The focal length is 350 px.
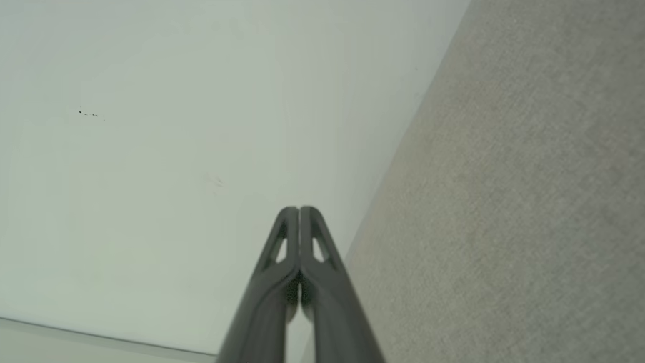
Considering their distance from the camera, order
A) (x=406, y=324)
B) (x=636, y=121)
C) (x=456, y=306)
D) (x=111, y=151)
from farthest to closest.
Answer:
(x=111, y=151) > (x=406, y=324) > (x=456, y=306) > (x=636, y=121)

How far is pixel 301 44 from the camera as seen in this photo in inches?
21.82

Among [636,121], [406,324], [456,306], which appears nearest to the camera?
[636,121]

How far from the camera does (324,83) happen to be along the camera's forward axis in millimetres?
587

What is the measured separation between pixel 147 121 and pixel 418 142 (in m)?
0.491

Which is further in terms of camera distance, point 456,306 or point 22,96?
point 22,96

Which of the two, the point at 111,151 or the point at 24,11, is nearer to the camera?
the point at 24,11

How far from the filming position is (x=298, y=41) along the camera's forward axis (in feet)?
1.807

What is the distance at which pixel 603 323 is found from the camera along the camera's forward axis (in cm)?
14.9

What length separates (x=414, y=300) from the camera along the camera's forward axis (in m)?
0.295

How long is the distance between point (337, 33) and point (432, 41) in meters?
0.144

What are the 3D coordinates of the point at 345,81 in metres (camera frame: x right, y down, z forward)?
(0.036, -0.163, 0.586)

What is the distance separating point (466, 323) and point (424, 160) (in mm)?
163

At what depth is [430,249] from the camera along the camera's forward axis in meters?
0.290

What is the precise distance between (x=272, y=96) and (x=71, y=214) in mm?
541

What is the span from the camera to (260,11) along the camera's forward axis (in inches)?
20.80

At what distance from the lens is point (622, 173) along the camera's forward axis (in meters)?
0.157

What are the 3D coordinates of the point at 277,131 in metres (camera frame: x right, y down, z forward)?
(-0.082, -0.090, 0.632)

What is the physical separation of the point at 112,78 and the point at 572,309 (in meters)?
0.677

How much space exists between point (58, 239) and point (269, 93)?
62.0 centimetres

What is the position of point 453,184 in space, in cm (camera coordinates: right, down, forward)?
(10.3, 0.2, 28.3)

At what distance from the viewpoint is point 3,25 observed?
53.5 centimetres
